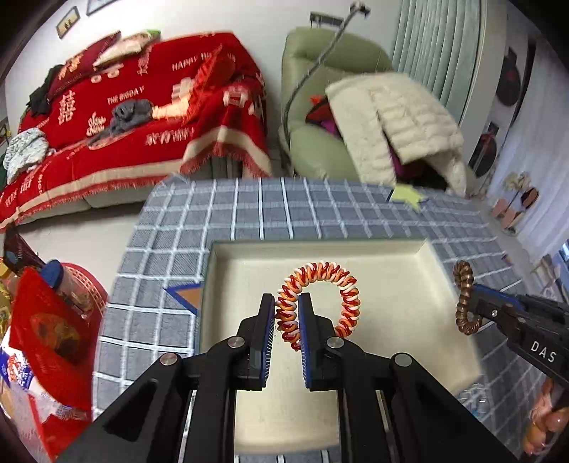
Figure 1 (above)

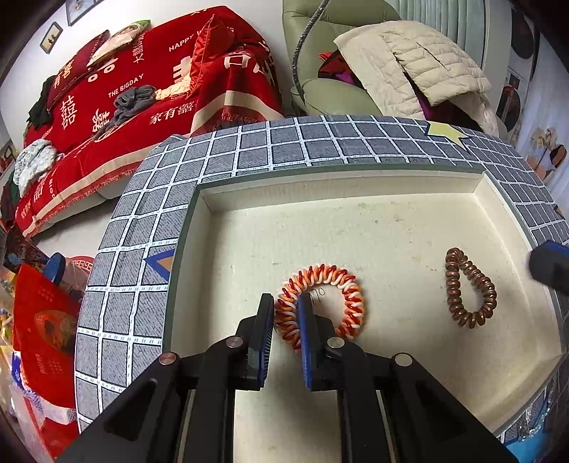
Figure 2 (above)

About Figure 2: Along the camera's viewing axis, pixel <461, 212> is 6.5 inches out.
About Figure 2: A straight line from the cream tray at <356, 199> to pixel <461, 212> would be 4.5 inches long.
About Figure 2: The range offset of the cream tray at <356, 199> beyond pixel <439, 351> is 3.0 inches.
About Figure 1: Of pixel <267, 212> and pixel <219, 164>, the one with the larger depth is pixel <219, 164>.
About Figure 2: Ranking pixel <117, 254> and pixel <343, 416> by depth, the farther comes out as pixel <117, 254>.
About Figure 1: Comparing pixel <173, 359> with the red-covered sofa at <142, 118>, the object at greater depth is the red-covered sofa at <142, 118>.
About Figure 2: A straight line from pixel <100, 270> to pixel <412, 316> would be 10.5 inches long.
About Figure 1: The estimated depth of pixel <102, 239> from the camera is 35.8 inches.
